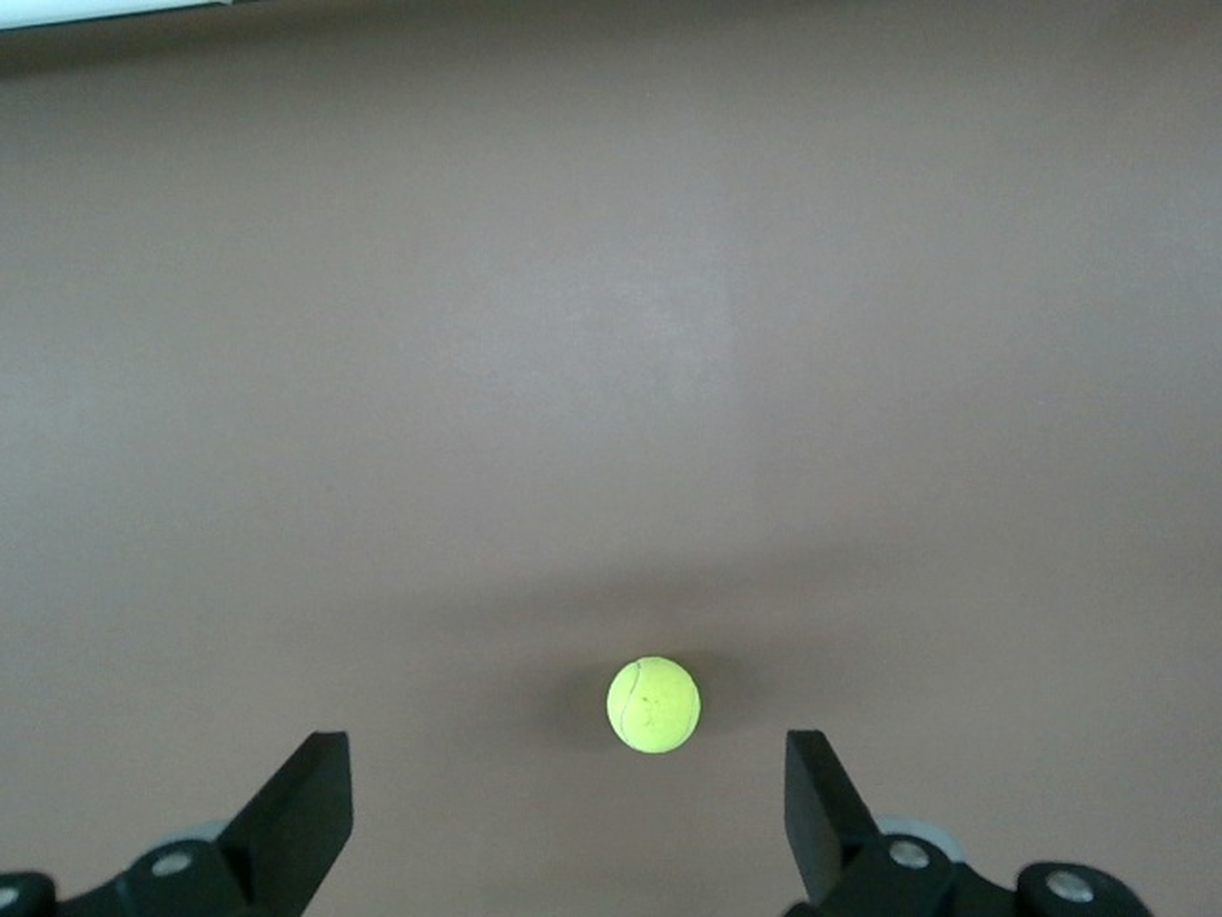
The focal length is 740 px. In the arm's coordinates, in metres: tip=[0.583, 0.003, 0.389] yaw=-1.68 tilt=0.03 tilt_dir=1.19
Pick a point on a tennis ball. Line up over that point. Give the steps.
Tennis ball: at (652, 698)
Going straight down, the gripper lands at: (621, 509)
Offset right in the image: about 0.020 m
Offset up in the image: about -0.122 m
Image right, in the arm's axes = (cos(yaw), sin(yaw)) = (cos(-1.68), sin(-1.68)) = (-0.109, -0.994)
Image up, in the arm's axes = (-sin(yaw), cos(yaw)) = (0.994, -0.109)
Move = offset right * image right + offset up * image up = 0.020 * (-0.109, -0.994) + (-0.122) * (0.994, -0.109) = (-0.123, -0.007) m
Target = tip + move = (0.583, 0.003) + (-0.123, -0.007) = (0.460, -0.004) m
Distance to move = sqrt((-0.123)^2 + (-0.007)^2) = 0.123 m
Lined up before the move (within 0.02 m)? 0.123 >= 0.02, so no
